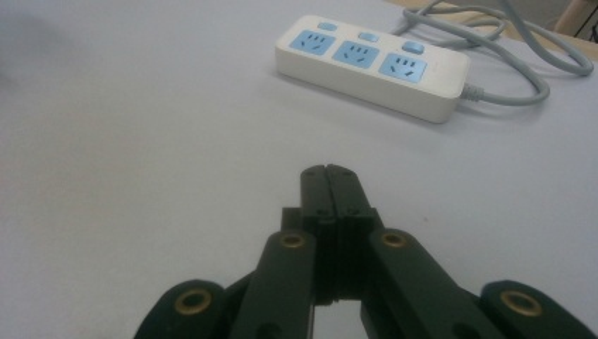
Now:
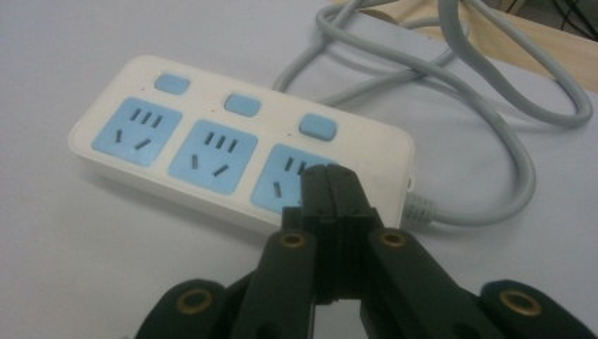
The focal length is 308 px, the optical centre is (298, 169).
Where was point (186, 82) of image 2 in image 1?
[335, 26]
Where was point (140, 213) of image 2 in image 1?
[303, 90]
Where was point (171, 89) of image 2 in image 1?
[327, 28]
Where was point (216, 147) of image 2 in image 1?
[357, 51]
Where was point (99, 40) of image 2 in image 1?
[268, 17]
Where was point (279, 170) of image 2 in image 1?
[393, 61]
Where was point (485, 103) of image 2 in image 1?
[517, 59]
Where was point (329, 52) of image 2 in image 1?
[410, 32]
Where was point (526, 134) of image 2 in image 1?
[547, 78]
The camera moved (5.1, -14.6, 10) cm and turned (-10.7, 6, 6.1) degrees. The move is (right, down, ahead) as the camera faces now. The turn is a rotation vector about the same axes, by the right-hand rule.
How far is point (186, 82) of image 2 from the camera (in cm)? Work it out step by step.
In image 1: (335, 26)
Lens distortion: small
Corrected for the turn = (335, 26) rotated by (10.7, -6, -6.1) degrees = (285, -52)
Parallax in y = -52 - 82 = -134 px
Pixels from centre = -52 - 169 = -221 px
Depth = (focal length * move down - pixels from centre * move ahead) / parallax = (308 * (-14.6) - (-221) * 10) / (-134) = (-4496.8 - (-2210)) / (-134) = -2286.8 / (-134) = 17.1 cm
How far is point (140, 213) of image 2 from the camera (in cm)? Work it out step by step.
In image 1: (303, 90)
Lens distortion: small
Corrected for the turn = (303, 90) rotated by (10.7, -6, -6.1) degrees = (258, 26)
Parallax in y = 26 - 213 = -187 px
Pixels from centre = 26 - 169 = -143 px
Depth = (focal length * move down - pixels from centre * move ahead) / parallax = (308 * (-14.6) - (-143) * 10) / (-187) = (-4496.8 - (-1430)) / (-187) = -3066.8 / (-187) = 16.4 cm
